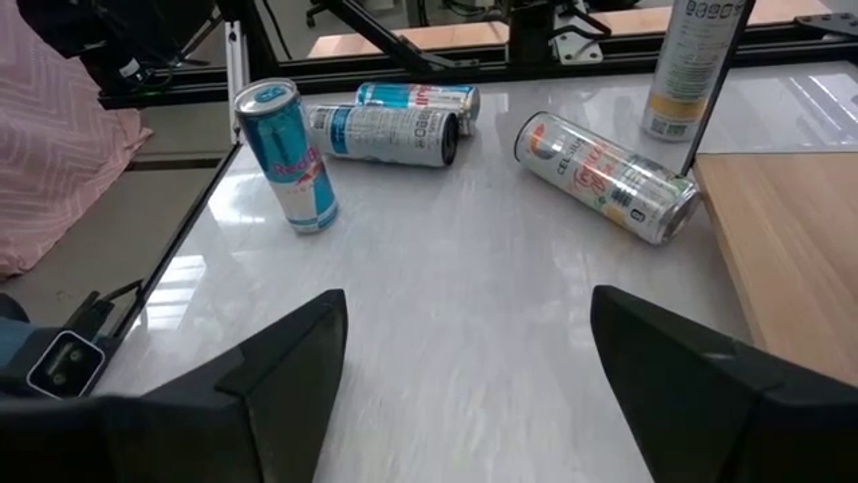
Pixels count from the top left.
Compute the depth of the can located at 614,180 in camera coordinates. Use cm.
The camera is 34.9 centimetres from the can located at 614,180.
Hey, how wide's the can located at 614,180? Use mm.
Probably around 53 millimetres.
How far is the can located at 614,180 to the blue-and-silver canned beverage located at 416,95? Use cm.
Straight line: 22.5 centimetres.
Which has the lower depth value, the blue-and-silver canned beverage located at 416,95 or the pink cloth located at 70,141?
Looks like the blue-and-silver canned beverage.
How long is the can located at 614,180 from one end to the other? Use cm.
Somewhere around 15.9 centimetres.
